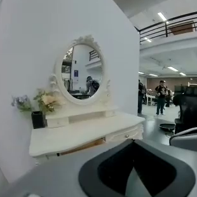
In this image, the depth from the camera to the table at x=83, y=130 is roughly seven hundred eighty millimetres.
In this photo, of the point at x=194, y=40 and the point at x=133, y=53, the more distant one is the point at x=194, y=40.
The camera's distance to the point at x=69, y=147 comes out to five hundred seventy millimetres.
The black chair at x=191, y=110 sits one thousand eighty-five millimetres from the camera.
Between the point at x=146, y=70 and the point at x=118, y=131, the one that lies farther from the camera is the point at x=146, y=70.
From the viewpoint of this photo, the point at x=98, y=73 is one thousand one hundred forty-two millimetres away.
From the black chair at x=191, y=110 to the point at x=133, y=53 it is one thousand four hundred nineteen millimetres.
